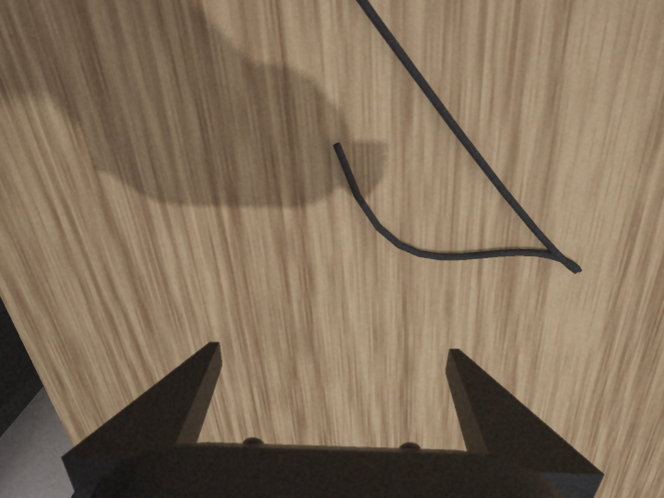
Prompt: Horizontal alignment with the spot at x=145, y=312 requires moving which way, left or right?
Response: Going by the photo, left.

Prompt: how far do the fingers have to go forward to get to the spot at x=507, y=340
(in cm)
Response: I'd say 9.5 centimetres.

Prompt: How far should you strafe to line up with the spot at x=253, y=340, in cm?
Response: 5.1 centimetres left, more or less.

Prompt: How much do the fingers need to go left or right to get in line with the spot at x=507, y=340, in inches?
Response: Something like 4.1 inches right.

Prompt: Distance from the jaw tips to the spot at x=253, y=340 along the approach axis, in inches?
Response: About 3.7 inches along the axis.

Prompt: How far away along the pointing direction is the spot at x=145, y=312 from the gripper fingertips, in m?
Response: Roughly 0.094 metres ahead of the tips.

